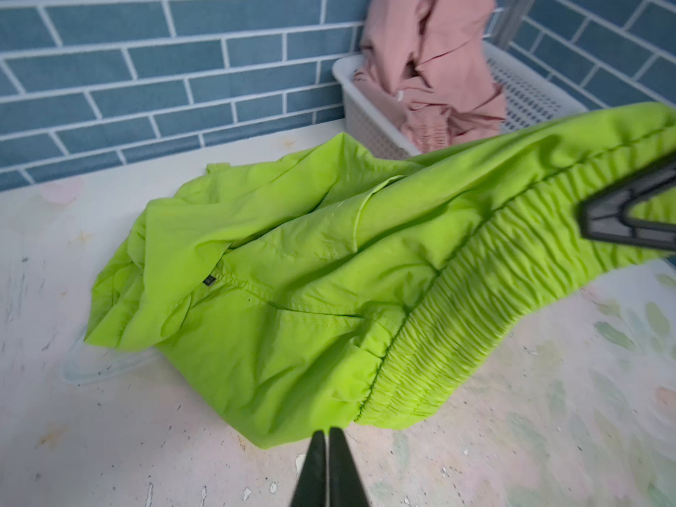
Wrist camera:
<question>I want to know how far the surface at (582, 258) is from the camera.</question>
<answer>11.6 cm</answer>
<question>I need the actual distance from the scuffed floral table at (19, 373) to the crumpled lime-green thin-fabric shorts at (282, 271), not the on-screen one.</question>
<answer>29.1 cm</answer>
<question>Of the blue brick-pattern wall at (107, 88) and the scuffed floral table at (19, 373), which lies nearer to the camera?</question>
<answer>the scuffed floral table</answer>
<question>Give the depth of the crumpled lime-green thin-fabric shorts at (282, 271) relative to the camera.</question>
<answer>22.1 cm</answer>
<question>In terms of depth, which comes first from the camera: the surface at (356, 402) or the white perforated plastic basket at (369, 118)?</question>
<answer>the surface at (356, 402)</answer>
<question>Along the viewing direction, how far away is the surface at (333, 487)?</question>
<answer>6.4 cm</answer>
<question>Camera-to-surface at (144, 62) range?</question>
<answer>38.3 cm</answer>
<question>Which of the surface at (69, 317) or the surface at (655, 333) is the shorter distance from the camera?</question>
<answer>the surface at (69, 317)</answer>
